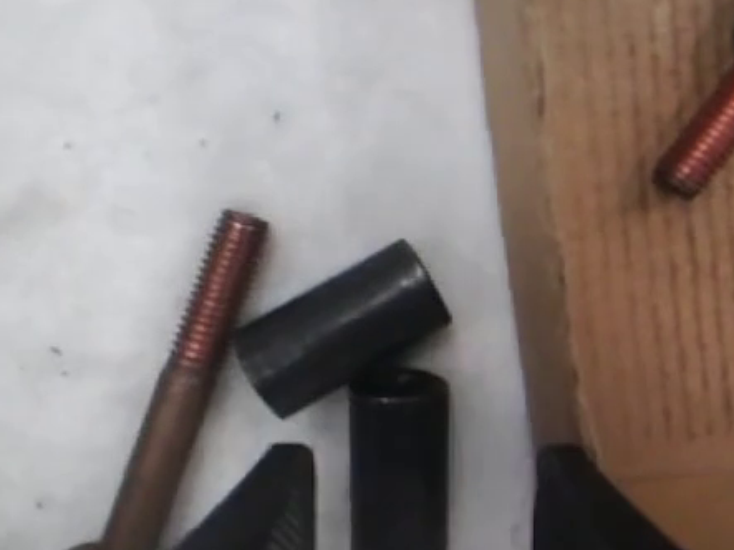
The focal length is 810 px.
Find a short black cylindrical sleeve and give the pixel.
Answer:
(400,474)

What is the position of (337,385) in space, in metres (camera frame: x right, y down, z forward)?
(-0.005, 0.019, 0.139)

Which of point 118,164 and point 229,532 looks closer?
point 229,532

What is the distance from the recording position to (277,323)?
0.14 m

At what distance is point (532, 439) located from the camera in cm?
15.6

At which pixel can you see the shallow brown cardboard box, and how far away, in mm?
(506, 168), 141 mm

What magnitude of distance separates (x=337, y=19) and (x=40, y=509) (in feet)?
0.34

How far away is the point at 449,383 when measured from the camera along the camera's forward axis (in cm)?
15.4

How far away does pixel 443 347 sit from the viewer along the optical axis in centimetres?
15.4

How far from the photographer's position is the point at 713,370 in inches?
6.15

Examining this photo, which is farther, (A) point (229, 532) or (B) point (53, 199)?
(B) point (53, 199)

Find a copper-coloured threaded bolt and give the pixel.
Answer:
[174,400]

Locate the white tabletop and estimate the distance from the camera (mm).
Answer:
(68, 85), 142 mm

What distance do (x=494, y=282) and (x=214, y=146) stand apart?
5.7 centimetres

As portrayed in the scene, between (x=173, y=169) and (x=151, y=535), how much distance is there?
63 mm

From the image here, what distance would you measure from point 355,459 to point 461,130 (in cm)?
6.2

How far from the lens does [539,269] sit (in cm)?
13.5

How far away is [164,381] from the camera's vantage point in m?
0.14

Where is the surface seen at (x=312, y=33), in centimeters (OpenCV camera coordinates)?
(-0.9, -4.2, 14.3)

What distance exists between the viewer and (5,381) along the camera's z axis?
5.88 inches
